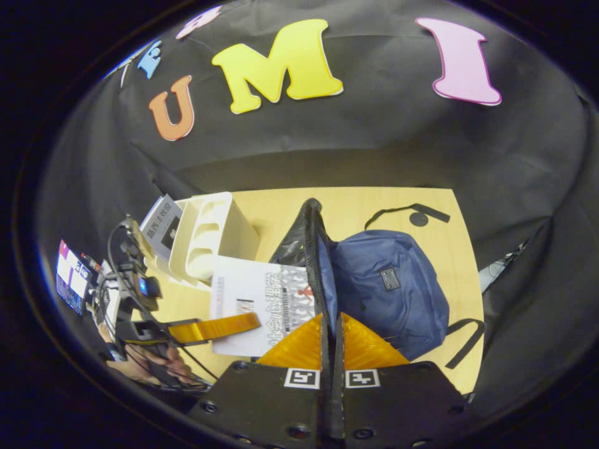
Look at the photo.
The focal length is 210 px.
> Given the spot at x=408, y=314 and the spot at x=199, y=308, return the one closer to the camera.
The spot at x=408, y=314 is closer.
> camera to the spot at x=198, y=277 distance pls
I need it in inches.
Looks like 15.6 inches.
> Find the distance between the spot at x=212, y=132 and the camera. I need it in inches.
The depth is 23.4 inches.
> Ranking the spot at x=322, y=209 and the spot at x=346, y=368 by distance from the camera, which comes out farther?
Probably the spot at x=322, y=209.
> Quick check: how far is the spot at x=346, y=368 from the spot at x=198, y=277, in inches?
Just about 16.4 inches.
